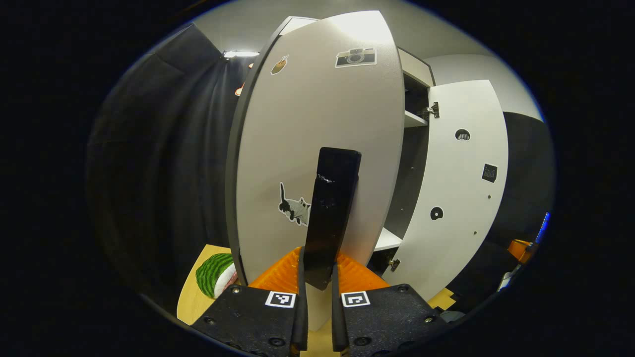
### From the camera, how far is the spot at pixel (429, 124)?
about 34.6 cm

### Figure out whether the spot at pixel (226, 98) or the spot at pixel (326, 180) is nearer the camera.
the spot at pixel (326, 180)

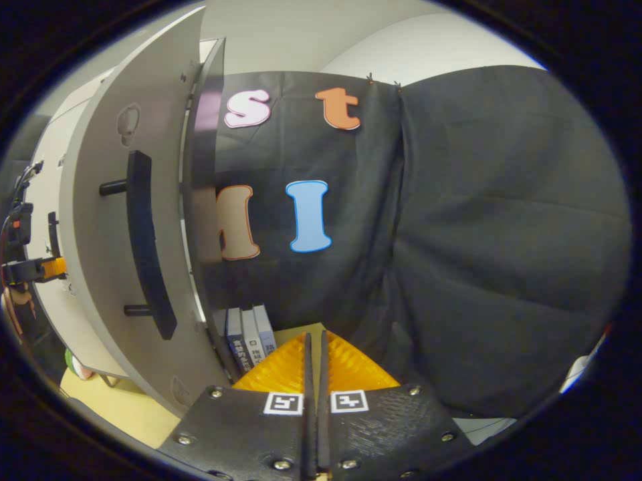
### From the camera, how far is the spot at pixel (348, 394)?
about 6.6 cm

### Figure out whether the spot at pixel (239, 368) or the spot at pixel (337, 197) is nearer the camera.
the spot at pixel (239, 368)

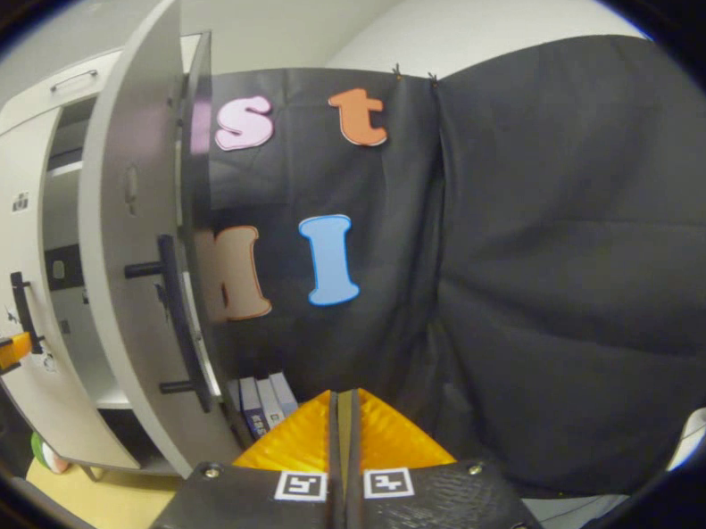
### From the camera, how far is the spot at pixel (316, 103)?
about 84.3 cm

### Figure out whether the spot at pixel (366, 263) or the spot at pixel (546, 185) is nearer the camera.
the spot at pixel (546, 185)

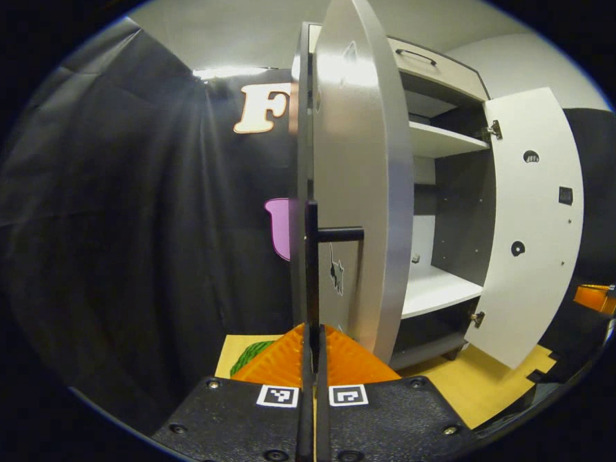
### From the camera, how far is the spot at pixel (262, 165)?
about 87.9 cm

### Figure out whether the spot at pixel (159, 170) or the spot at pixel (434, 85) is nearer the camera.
the spot at pixel (434, 85)

